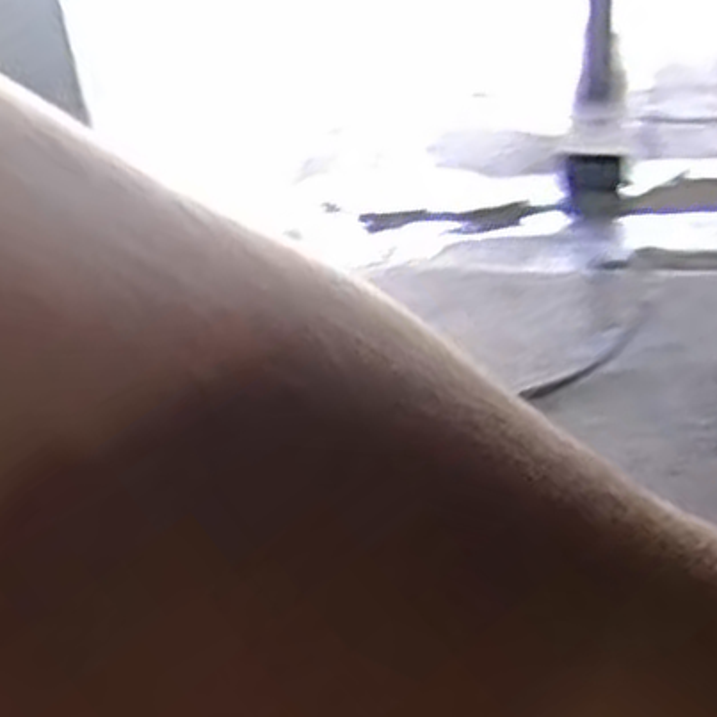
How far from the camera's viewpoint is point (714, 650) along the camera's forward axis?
12.2cm

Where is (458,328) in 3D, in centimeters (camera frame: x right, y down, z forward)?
(12.9, -3.9, 179.4)

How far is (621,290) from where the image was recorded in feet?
6.126

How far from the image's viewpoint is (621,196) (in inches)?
112.05

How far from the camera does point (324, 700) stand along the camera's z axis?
4.66 inches

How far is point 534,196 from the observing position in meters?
2.771

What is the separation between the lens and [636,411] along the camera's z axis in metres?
1.614

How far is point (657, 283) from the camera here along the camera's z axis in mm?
1838

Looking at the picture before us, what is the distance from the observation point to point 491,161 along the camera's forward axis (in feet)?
9.031

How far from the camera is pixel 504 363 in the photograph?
5.768 feet
